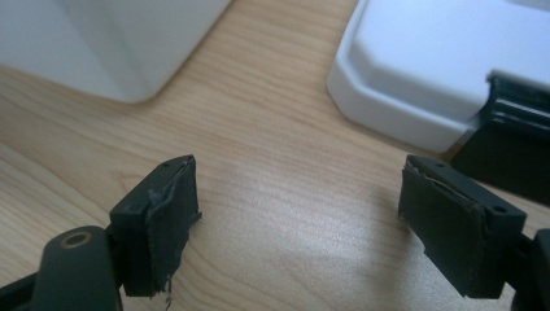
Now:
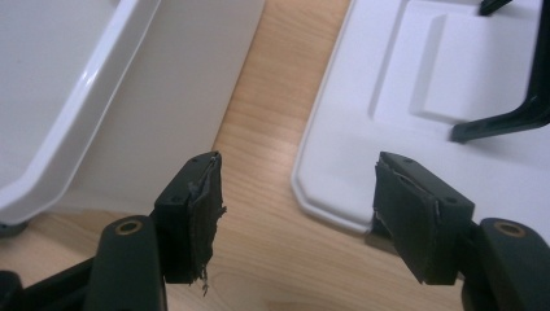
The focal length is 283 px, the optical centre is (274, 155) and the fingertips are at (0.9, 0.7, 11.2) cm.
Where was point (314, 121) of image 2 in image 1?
out of view
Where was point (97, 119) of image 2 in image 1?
out of view
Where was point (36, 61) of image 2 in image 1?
out of view
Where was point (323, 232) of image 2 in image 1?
[378, 151]
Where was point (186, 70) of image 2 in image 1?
out of view
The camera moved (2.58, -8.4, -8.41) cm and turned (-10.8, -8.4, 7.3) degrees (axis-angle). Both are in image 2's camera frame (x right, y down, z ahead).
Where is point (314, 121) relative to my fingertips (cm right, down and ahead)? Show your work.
In image 1: out of view, so can't triangulate
Estimated depth: about 18.8 cm
Right of the camera = (x - centre x) * depth / focal length = (314 - 274) * 18.8 / 283 = 2.7 cm
Down from the camera = (y - centre y) * depth / focal length = (121 - 155) * 18.8 / 283 = -2.3 cm
Offset = (right, down, depth) - fingertips = (2.7, -2.3, 18.8) - (0.9, 0.7, 11.2) = (1.8, -3.0, 7.6) cm
Between the fingers? no
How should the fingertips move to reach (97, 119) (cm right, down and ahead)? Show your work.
In image 1: out of view, so can't triangulate
Estimated depth: about 10.9 cm
Right of the camera = (x - centre x) * depth / focal length = (97 - 274) * 10.9 / 283 = -6.8 cm
Down from the camera = (y - centre y) * depth / focal length = (119 - 155) * 10.9 / 283 = -1.4 cm
Offset = (right, down, depth) - fingertips = (-6.8, -1.4, 10.9) - (0.9, 0.7, 11.2) = (-7.7, -2.1, -0.3) cm
Between the fingers? no
